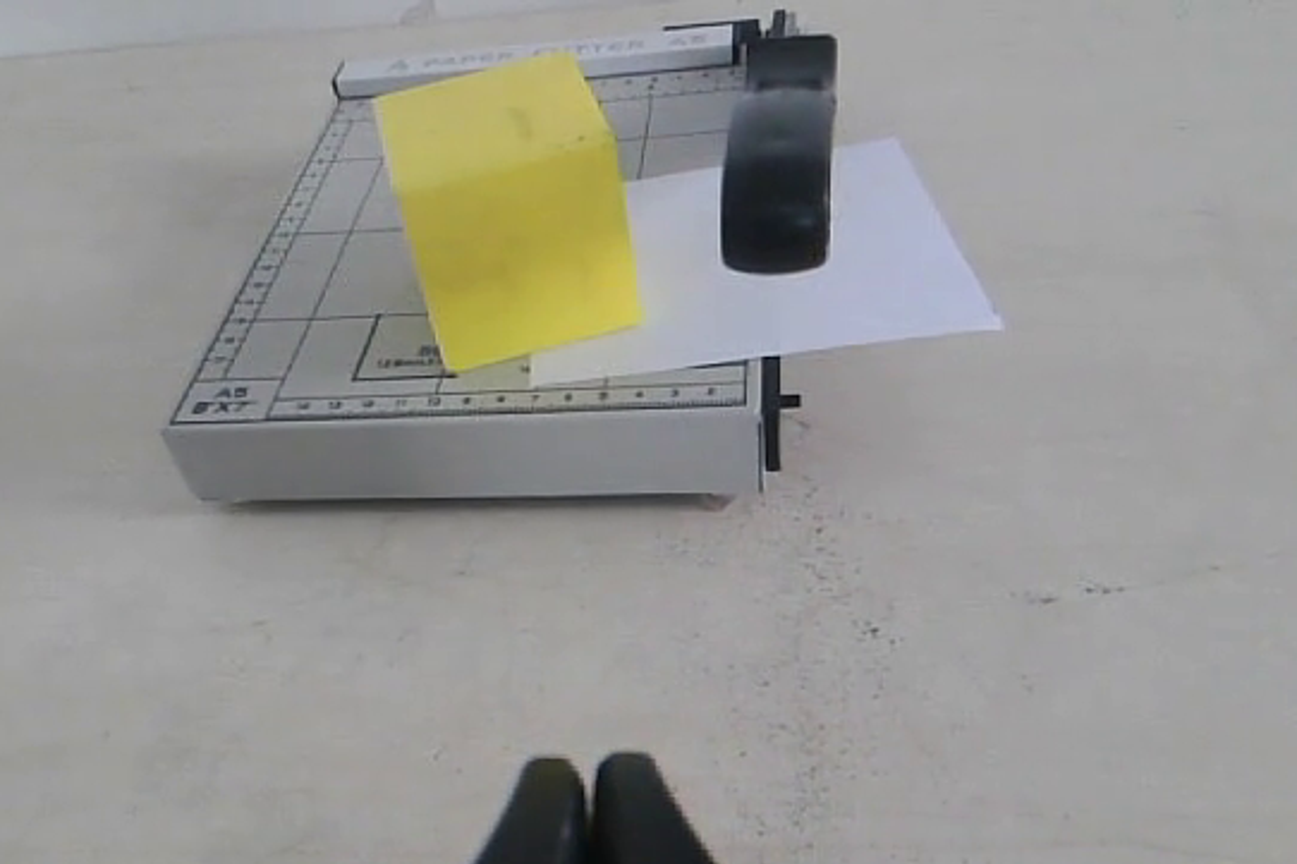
Q: the depth at the yellow cube?
A: ~31.2 cm
Q: Measure the width of the yellow cube from the image.
A: ~5.9 cm
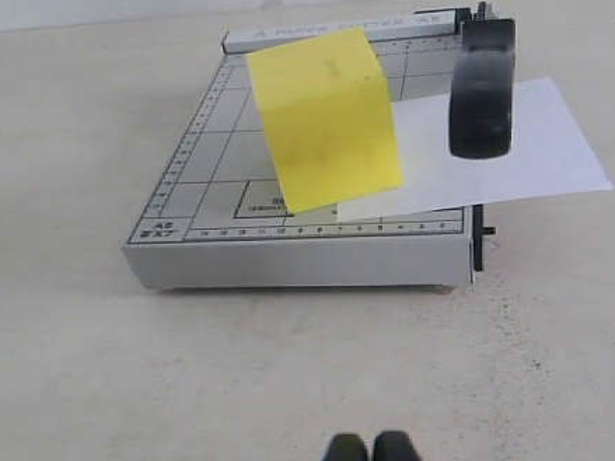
Q: the depth at the paper located at (321, 87)?
A: ~31.3 cm
Q: Measure the width of the paper located at (321, 87) from the image.
A: ~6.0 cm
